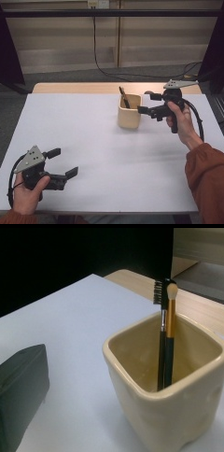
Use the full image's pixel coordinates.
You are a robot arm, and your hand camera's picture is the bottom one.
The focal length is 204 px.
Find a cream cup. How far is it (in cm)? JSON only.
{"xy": [166, 391], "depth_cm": 13.0}
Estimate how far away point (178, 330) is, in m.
0.195
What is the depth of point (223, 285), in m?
1.579
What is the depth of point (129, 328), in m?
0.186
